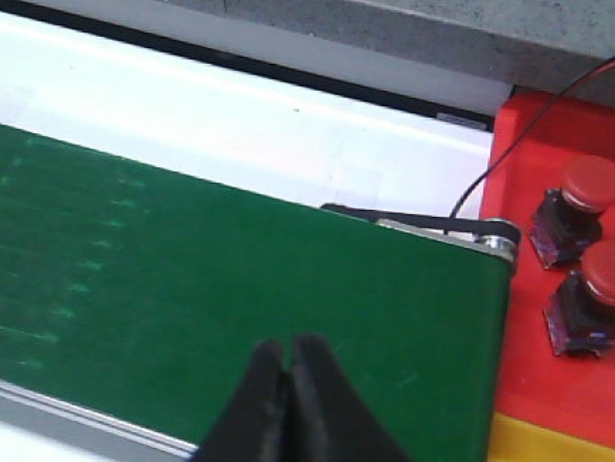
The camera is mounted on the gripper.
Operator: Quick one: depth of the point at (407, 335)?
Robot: around 35.8 centimeters
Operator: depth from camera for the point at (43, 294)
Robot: around 35.8 centimeters
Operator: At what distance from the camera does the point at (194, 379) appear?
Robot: around 33.7 centimeters
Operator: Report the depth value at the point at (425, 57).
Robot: around 49.3 centimeters
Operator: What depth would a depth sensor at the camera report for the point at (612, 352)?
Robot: around 43.2 centimeters
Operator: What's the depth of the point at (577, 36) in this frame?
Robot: around 46.5 centimeters
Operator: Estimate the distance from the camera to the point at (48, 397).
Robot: around 32.9 centimeters
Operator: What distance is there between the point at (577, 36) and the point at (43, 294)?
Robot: around 36.8 centimeters
